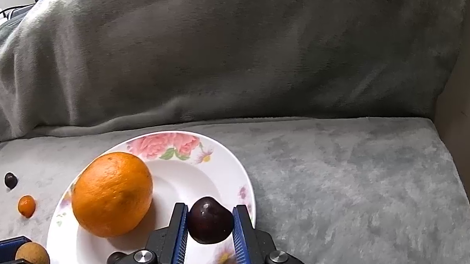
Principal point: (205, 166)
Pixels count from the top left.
(1) Estimate the camera-relative 3D coordinates of the dark cherry. Units: centimeters. Axes: x forward, y right, z up.
Solution: (11.1, 0.1, -3.3)
